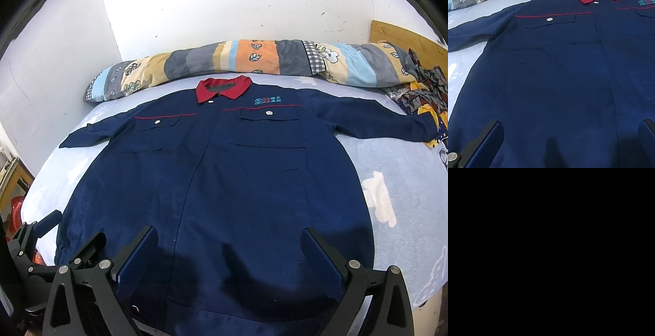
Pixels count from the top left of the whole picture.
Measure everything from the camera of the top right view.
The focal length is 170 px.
Comparing the spot at pixel (585, 131) and the spot at pixel (502, 119), the smaller distance from the camera belongs to the spot at pixel (585, 131).
The camera sees the large navy work jacket located at (582, 72) at a depth of 26.4 centimeters.
The spot at pixel (545, 88) is at a depth of 26.0 centimeters.
The spot at pixel (511, 107) appears at a camera distance of 24.9 centimeters.
In camera coordinates, the spot at pixel (466, 57) has a depth of 38.7 centimeters.
